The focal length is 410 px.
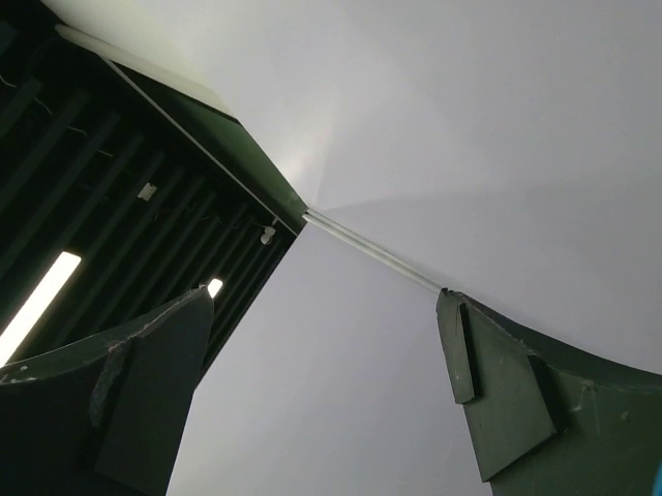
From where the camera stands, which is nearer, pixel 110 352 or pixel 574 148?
pixel 110 352

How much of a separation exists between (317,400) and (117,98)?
6.804 feet

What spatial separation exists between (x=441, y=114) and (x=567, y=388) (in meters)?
0.312

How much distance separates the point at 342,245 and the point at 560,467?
105.1cm

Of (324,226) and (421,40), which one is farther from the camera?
(324,226)

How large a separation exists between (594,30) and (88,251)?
8.946 feet

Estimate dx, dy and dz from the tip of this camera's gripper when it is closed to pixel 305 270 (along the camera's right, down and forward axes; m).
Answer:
(-0.072, 0.046, 0.988)

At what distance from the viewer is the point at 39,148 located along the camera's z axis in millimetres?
2044

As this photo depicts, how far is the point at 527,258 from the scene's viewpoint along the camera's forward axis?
52.2 centimetres

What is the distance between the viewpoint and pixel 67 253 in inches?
93.96

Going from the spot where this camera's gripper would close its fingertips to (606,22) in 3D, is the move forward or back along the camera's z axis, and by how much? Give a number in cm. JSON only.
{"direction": "forward", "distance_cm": 3.7}

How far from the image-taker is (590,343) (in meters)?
0.716

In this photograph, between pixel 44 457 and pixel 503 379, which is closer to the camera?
pixel 44 457

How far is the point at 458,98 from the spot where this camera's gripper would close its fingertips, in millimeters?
228

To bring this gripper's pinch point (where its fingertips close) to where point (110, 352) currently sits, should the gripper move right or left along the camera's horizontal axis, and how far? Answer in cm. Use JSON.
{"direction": "left", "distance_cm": 4.2}

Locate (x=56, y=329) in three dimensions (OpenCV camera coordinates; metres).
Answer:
(-1.713, 0.507, 2.486)

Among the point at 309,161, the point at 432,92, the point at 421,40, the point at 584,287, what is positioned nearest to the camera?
the point at 421,40

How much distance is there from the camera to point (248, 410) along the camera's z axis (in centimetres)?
107.3

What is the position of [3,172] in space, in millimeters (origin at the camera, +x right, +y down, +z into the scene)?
(-1667, -383, 2031)

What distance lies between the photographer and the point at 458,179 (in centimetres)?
43.3

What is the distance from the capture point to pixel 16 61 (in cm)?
191.2

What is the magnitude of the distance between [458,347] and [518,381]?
1.56 inches

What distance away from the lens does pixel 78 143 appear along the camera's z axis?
2.192 metres

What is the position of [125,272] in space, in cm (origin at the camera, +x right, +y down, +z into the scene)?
(-135.8, 16.3, 264.3)

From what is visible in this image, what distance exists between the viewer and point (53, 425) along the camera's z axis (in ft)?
0.206

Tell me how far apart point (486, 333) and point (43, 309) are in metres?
2.903

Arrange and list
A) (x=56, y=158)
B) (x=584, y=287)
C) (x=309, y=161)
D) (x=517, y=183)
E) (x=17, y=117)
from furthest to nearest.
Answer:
(x=56, y=158) > (x=17, y=117) > (x=309, y=161) > (x=584, y=287) > (x=517, y=183)
